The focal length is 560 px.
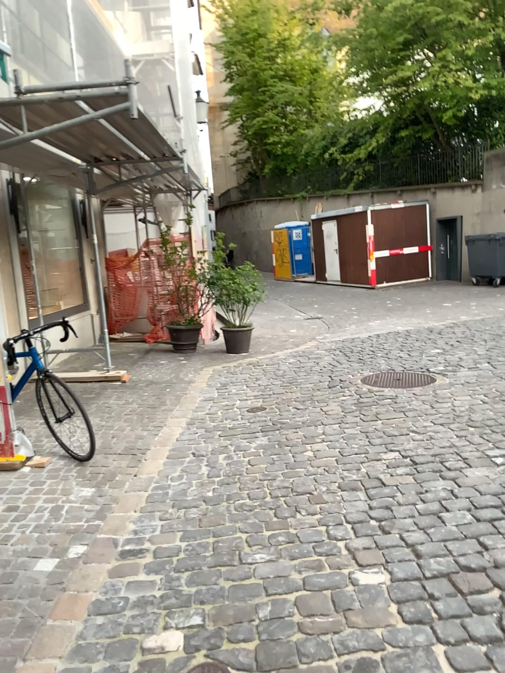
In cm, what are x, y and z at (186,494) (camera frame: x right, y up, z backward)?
(-39, -94, -330)

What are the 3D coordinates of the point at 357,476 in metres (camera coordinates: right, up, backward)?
(0.63, -0.86, -3.38)

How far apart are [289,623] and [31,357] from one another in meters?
2.55

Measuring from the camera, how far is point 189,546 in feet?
8.96

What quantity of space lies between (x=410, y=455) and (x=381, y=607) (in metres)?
1.56

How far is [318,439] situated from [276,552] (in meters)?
1.49

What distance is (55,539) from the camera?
2.85m

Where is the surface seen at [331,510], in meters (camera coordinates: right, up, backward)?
(0.42, -0.94, -2.99)

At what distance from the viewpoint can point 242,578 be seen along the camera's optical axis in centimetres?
245

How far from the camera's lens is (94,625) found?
7.24 feet

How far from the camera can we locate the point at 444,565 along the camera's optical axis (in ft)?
7.95

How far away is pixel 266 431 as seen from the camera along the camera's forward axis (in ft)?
14.1

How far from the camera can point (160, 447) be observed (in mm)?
4094

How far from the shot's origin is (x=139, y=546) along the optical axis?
276 centimetres

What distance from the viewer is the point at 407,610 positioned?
216 centimetres

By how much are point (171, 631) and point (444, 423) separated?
2.71 m
